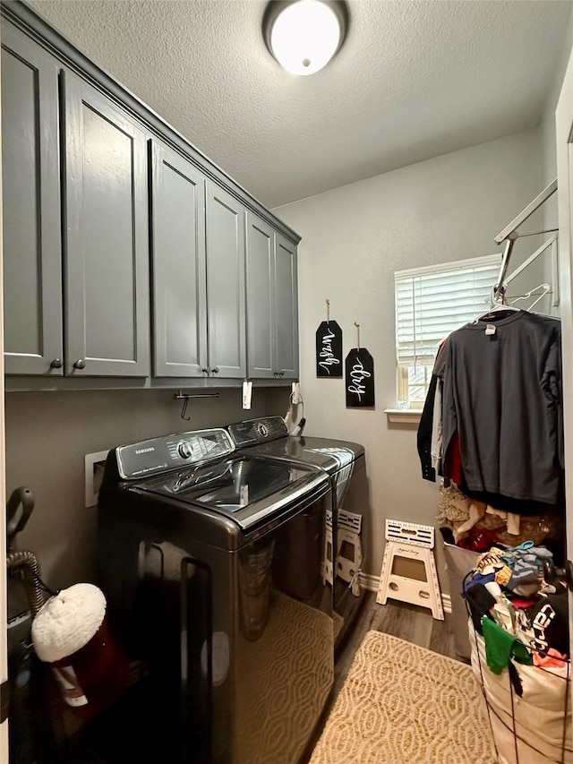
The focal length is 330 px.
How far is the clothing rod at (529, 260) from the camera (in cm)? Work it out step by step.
Edges: (503, 286), (556, 236)
Physical span ≈ 31.8 cm
Span in the image = sqrt((556 - 503)^2 + (286 - 236)^2) = 73 px
Distance from the camera = focal length * physical span / span in the image = 330 * 31.8 / 73 = 143.8 cm
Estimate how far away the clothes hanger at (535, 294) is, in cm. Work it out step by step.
Edges: (513, 304), (550, 287)
Physical span ≈ 19.9 cm
Span in the image = sqrt((550 - 513)^2 + (304 - 287)^2) = 41 px
Distance from the camera = focal length * physical span / span in the image = 330 * 19.9 / 41 = 160.2 cm
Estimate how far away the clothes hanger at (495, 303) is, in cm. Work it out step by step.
Edges: (473, 323), (518, 311)
Physical span ≈ 22.9 cm
Span in the image = sqrt((518 - 473)^2 + (323 - 311)^2) = 47 px
Distance from the camera = focal length * physical span / span in the image = 330 * 22.9 / 47 = 160.8 cm
